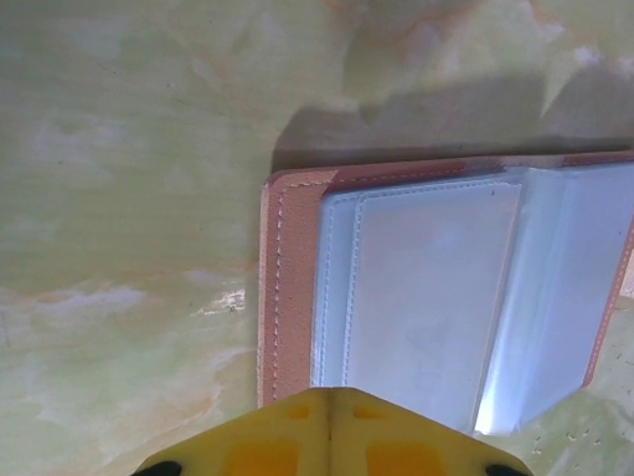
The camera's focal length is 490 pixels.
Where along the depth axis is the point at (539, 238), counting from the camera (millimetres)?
144 mm.
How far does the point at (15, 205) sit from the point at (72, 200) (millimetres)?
9 mm.
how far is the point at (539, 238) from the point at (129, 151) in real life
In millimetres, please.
116 mm.
